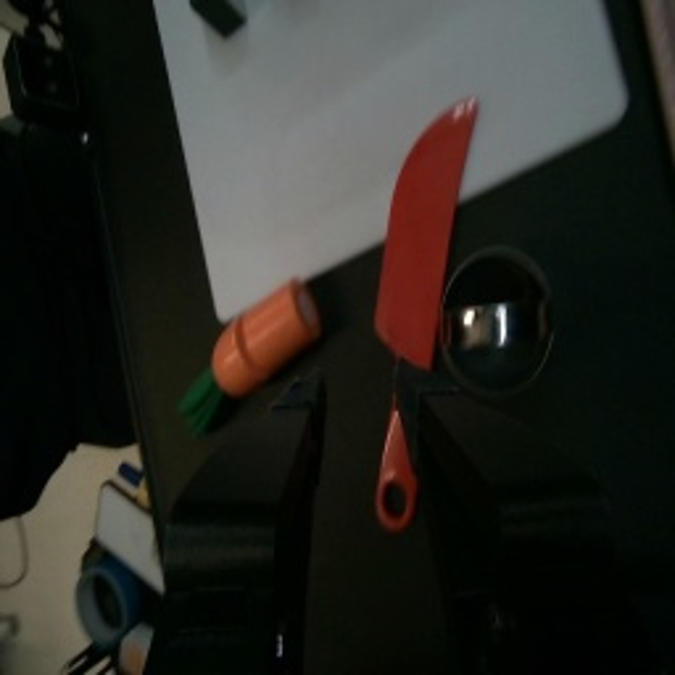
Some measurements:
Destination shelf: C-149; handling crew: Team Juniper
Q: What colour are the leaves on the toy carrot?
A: Dark green
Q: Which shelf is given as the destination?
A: The destination shelf is C-149.
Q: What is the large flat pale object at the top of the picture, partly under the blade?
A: A white board, like a cutting board
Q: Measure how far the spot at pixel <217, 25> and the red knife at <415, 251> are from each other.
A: Around 0.188 m
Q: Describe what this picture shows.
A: A gripper's two dark fingers reach over a dark table holding several objects, including a knife, a toy carrot, a shiny round metal item and part of a white board.
